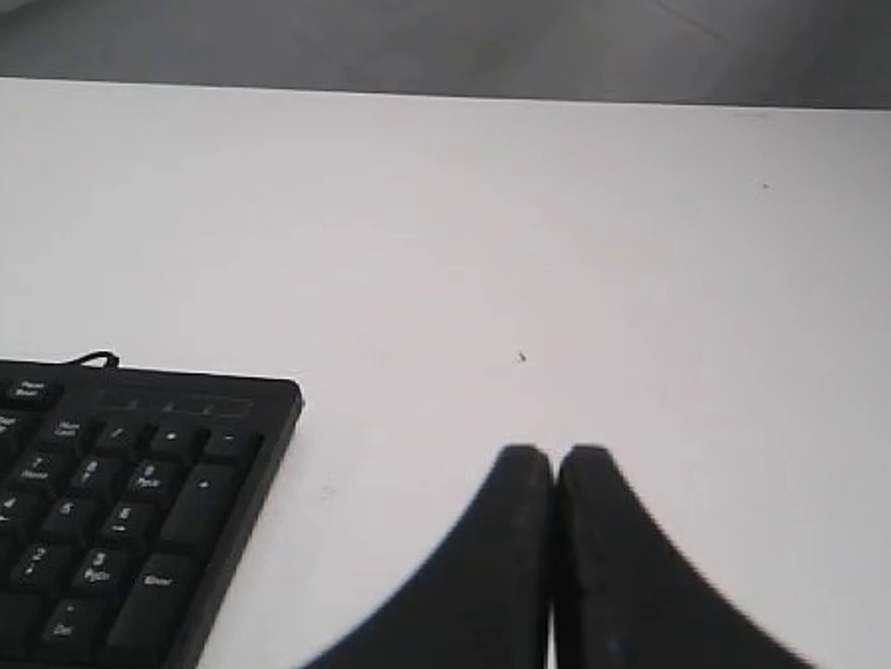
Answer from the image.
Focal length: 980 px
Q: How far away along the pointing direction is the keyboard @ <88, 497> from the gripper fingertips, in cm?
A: 18.4 centimetres
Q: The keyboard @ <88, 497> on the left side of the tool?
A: Yes
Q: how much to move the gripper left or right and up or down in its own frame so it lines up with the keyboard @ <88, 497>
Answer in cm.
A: Left by 15.0 centimetres / down by 10.3 centimetres
